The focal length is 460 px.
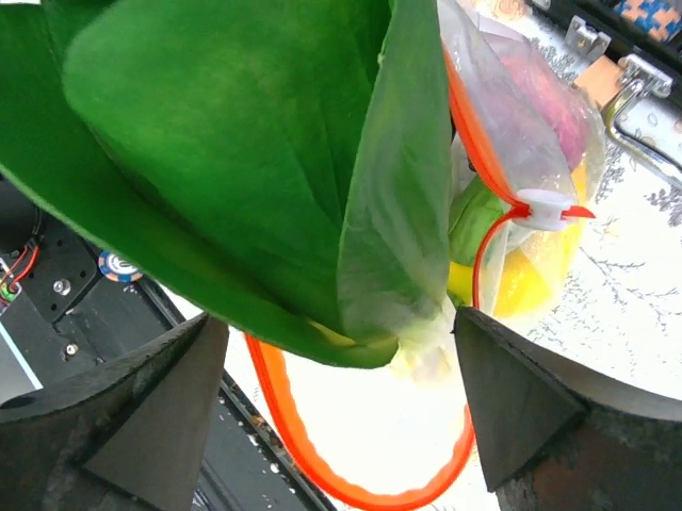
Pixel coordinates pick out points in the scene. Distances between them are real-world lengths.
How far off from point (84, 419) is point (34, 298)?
412mm

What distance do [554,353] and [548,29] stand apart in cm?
31.0

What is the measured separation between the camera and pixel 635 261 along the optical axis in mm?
295

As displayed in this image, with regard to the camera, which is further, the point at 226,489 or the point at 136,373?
the point at 226,489

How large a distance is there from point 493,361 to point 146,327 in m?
0.334

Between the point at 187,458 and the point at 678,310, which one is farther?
the point at 678,310

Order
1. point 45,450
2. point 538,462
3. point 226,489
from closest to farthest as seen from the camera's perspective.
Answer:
point 45,450 < point 538,462 < point 226,489

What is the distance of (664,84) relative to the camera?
0.272m

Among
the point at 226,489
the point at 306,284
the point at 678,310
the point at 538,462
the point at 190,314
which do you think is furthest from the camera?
the point at 190,314

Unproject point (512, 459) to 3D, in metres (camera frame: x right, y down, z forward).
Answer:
(0.038, 0.045, 0.100)

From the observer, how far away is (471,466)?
0.995ft

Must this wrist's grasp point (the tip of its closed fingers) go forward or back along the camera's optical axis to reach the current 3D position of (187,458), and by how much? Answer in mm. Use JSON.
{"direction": "back", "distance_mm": 36}

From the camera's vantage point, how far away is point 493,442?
0.369 feet

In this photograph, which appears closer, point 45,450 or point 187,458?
point 45,450

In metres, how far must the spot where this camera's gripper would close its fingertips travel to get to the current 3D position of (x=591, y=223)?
0.232

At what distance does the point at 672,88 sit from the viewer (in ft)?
0.900

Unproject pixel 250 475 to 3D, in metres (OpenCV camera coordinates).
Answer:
(-0.067, 0.163, 0.339)

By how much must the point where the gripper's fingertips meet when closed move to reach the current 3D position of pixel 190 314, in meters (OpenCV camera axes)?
(-0.121, 0.028, 0.223)

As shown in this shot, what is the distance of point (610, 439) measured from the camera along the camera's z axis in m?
0.063

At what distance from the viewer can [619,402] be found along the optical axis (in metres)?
0.070

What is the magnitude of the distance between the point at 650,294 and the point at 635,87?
12.9 cm

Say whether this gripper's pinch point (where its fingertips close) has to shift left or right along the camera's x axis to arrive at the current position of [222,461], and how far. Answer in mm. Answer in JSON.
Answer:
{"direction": "left", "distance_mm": 90}

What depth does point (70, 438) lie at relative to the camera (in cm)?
6.6

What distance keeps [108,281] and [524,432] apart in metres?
0.384

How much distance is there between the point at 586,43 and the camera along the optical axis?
29.0 cm

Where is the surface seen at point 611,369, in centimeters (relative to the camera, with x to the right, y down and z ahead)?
(17.2, 7.3, 28.9)

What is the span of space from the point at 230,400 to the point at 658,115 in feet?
1.189
